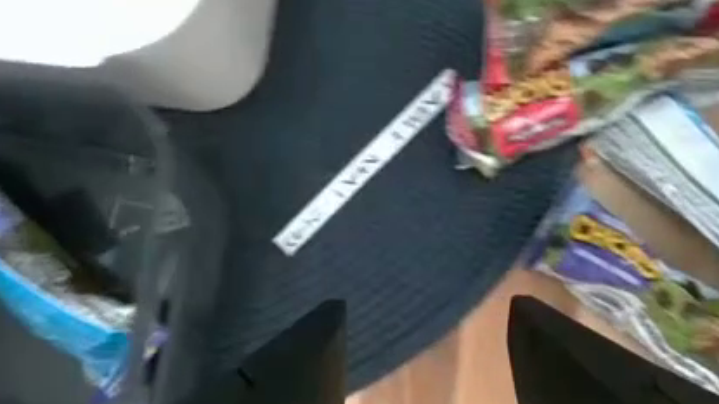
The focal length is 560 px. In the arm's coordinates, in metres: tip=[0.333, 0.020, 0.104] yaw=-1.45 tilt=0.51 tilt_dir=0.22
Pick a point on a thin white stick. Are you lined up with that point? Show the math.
Thin white stick: pixel (362, 162)
Going straight down, the gripper lands at: (423, 321)
Gap right in the picture ≈ -0.023 m
Gap up in the picture ≈ 0.062 m
Picture right, in the arm's axes = (cos(yaw), sin(yaw)) = (cos(-1.45), sin(-1.45)) = (0.121, -0.993)
Picture up, in the arm's axes = (-sin(yaw), cos(yaw)) = (0.993, 0.121)
Move = gap right × picture right + gap up × picture up = -0.023 × (0.121, -0.993) + 0.062 × (0.993, 0.121) = (0.059, 0.030) m
Goal = tip + move = (0.333, 0.020) + (0.059, 0.030) = (0.392, 0.050) m
Length of the move = √(0.059² + 0.030²) = 0.066 m
Lined up (within 0.02 m)? 0.066 ≥ 0.02, so no
